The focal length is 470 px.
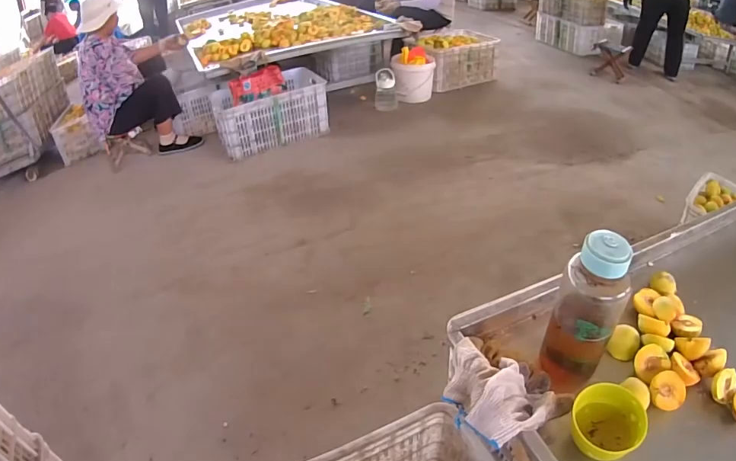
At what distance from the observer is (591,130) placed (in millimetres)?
2267

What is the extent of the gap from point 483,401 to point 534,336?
236 mm

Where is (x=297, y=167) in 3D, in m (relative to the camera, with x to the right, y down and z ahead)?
(-0.314, -0.285, 2.080)

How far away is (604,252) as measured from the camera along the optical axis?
1.738 ft

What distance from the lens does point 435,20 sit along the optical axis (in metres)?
2.972

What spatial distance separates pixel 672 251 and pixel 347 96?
87.01 inches

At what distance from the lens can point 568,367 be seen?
61.8 centimetres

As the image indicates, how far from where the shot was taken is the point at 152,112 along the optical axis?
86.42 inches

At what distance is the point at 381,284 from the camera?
142.7cm

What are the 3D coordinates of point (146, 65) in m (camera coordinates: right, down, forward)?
(-1.190, -0.931, 2.229)

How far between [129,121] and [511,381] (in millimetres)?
2273

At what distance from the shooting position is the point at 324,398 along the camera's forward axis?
1112 millimetres

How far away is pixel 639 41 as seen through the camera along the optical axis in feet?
9.854

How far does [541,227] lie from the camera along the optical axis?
1.602 m

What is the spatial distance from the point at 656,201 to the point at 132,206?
2317 millimetres

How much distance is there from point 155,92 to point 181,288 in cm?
123.9

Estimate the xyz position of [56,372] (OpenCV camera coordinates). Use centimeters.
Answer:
(-101.0, 41.0, 120.5)

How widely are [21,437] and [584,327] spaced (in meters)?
1.035
